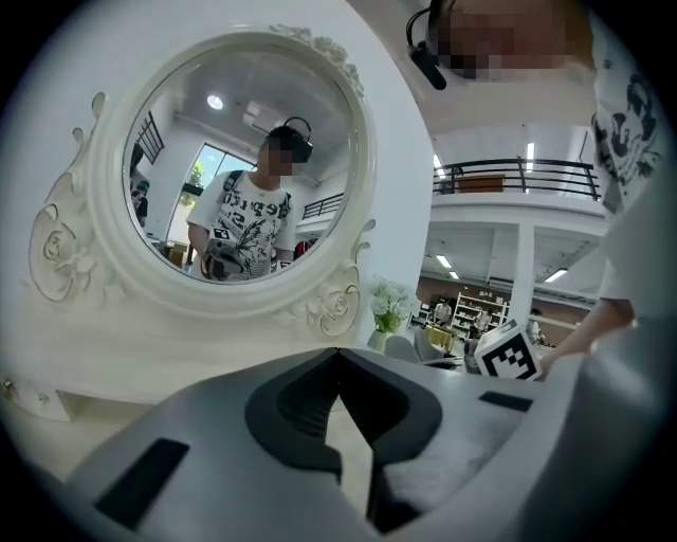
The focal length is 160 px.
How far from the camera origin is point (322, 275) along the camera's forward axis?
30.8 centimetres

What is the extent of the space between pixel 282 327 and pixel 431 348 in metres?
1.260

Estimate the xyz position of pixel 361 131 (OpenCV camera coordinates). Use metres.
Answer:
(0.053, -0.337, 0.311)

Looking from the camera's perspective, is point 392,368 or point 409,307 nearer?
point 392,368

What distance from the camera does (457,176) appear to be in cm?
236.1

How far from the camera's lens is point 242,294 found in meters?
0.223

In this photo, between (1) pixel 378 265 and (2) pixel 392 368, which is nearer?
(2) pixel 392 368

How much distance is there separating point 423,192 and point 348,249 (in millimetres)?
632

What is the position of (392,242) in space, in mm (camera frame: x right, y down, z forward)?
(182, -96, 521)

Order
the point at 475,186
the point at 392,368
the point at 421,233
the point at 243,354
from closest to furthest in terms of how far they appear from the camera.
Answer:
the point at 392,368
the point at 243,354
the point at 421,233
the point at 475,186

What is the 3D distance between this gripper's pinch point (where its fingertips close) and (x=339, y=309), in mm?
242

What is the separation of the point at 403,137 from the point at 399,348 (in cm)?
92.6

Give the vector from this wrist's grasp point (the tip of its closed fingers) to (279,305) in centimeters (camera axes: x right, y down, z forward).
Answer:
(-11.1, 0.6, 15.4)

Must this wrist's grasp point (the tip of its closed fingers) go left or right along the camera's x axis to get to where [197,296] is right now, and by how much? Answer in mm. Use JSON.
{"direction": "left", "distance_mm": 205}

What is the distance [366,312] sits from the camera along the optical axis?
1.465 ft

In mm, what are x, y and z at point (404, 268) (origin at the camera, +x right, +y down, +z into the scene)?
(270, -12, 631)

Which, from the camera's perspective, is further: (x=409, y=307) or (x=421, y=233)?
(x=421, y=233)

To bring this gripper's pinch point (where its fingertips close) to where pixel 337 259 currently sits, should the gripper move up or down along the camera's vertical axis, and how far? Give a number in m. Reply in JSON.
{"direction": "up", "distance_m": 0.077}

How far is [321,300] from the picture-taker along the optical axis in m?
0.323

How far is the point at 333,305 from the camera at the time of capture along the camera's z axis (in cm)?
34.0

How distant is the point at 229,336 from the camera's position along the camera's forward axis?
215 mm

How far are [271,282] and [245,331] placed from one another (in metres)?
0.095

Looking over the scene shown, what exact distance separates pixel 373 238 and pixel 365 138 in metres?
0.260

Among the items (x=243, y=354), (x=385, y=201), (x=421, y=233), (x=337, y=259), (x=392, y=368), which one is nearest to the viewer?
(x=392, y=368)

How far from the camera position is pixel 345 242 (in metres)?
0.337

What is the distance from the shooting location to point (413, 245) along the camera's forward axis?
2.181ft

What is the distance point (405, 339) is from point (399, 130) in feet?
3.046
